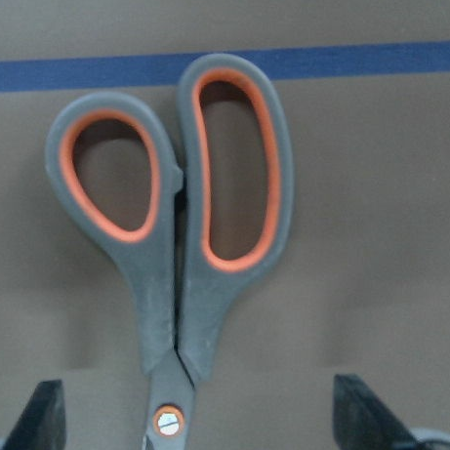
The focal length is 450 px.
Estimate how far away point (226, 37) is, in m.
0.151
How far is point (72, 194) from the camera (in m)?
0.149
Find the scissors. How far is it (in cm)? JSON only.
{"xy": [178, 345], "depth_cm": 15.1}
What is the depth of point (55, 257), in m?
0.157
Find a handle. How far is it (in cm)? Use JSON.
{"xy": [215, 279], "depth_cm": 14.6}
